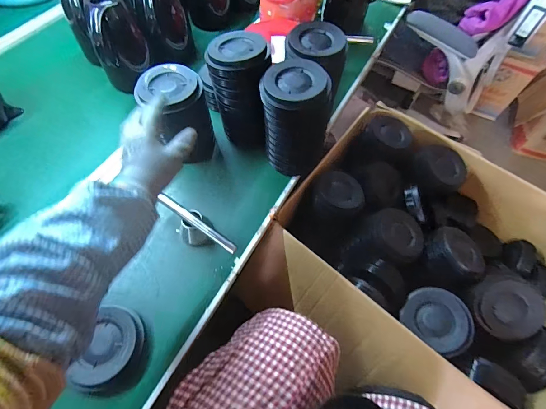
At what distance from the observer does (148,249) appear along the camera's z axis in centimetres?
56.7

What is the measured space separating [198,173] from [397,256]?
0.455 metres

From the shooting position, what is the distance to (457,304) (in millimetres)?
559

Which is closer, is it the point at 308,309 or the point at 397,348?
the point at 397,348

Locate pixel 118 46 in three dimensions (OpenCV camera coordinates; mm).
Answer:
(-349, -356, 676)

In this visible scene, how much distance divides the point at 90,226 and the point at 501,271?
87.2cm

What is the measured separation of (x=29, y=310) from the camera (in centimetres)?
25.7

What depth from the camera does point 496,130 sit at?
176.8cm

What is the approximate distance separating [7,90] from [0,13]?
1.419 feet

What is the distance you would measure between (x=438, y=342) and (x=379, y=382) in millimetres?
134

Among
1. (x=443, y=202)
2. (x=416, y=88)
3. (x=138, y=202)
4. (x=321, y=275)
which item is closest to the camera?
(x=138, y=202)

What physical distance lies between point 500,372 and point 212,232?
1.885 ft

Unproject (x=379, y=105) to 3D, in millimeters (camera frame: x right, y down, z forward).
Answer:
(296, -275, 835)

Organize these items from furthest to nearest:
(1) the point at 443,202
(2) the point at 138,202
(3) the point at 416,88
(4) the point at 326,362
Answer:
1. (3) the point at 416,88
2. (1) the point at 443,202
3. (4) the point at 326,362
4. (2) the point at 138,202

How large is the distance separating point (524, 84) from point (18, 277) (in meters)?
2.142

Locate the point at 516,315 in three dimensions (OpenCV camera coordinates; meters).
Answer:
(0.468, 0.213, 0.577)

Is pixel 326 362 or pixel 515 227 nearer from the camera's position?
pixel 326 362

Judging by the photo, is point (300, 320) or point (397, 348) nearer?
point (300, 320)

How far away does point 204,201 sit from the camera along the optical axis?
1.999 feet

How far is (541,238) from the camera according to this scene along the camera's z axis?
2.431ft

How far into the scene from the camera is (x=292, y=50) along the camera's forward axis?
1.908 ft

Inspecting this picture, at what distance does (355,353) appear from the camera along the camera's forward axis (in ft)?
1.925

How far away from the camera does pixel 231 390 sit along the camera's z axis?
386 millimetres
